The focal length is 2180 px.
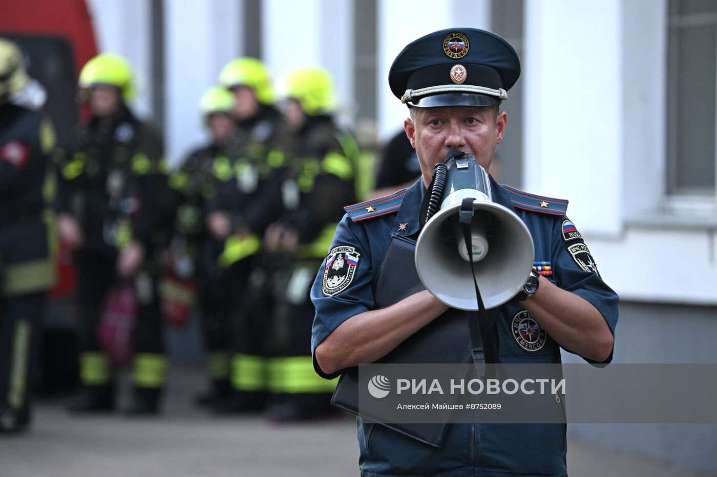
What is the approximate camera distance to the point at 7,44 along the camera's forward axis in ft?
45.4

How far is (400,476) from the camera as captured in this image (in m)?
4.88

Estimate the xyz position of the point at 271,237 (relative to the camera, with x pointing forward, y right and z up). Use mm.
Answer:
(15547, -623, 7)

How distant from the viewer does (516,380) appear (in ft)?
16.0

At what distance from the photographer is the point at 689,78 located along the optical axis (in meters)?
12.2

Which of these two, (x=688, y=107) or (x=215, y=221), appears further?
(x=215, y=221)

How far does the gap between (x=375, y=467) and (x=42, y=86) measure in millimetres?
13850

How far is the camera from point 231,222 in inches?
642

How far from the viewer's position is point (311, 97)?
15375mm

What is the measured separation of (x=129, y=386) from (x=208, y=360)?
190cm

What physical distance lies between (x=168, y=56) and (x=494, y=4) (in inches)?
270

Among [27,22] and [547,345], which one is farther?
[27,22]

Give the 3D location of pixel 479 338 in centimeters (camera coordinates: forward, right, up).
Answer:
(468, 26, -22)

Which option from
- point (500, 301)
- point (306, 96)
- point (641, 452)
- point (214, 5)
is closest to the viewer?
point (500, 301)

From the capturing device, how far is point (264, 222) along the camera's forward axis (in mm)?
15781

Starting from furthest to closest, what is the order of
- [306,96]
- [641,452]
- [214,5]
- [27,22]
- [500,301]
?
[214,5] > [27,22] > [306,96] > [641,452] > [500,301]

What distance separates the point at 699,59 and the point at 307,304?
4.12m

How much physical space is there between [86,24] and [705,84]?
27.1 ft

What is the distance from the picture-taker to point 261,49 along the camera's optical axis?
22562 millimetres

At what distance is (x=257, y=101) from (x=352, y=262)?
41.1ft

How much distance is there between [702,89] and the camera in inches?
475

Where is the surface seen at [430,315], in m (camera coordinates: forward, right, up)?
(4.65, 0.15, -0.16)

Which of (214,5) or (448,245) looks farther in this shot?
(214,5)
